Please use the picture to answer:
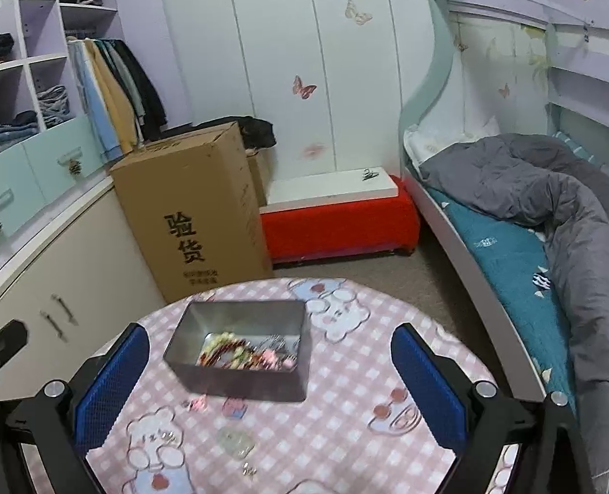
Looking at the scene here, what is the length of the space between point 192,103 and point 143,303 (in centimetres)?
105.3

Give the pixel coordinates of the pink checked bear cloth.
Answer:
[358, 417]

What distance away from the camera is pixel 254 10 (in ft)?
3.727

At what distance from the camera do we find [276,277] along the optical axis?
156.2cm

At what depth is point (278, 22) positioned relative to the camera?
1183mm

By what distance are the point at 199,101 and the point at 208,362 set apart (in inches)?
57.41

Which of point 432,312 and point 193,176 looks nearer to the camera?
point 193,176

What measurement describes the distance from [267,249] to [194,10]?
130.4 centimetres

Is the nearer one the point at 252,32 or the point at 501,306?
the point at 501,306

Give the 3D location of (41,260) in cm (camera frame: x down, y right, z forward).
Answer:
(4.2, -70.8, 59.1)

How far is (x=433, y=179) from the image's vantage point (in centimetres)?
124.0

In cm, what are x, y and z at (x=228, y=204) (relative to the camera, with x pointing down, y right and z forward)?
(-14.3, -25.4, 98.8)

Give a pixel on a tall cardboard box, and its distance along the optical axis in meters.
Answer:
(197, 212), 0.990 meters

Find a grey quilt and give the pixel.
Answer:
[574, 217]

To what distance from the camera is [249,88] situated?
1.377 m

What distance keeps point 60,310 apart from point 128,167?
0.528 meters

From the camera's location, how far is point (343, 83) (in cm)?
137.4

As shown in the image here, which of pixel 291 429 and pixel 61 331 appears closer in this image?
pixel 291 429

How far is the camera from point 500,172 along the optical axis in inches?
41.68

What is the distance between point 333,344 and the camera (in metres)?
0.349

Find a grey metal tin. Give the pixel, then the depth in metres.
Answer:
[241,376], 0.265 metres
